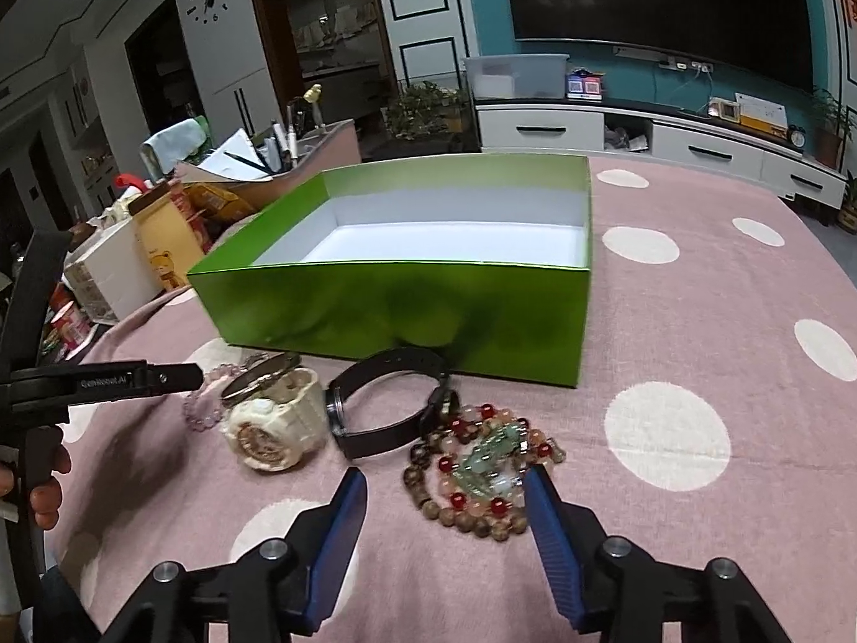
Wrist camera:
I need the width of the black watch located at <405, 359>. -> Roughly 6.6 cm.
Nearer to camera: the box located at <456, 227>, or the black watch located at <405, 359>? -> The black watch.
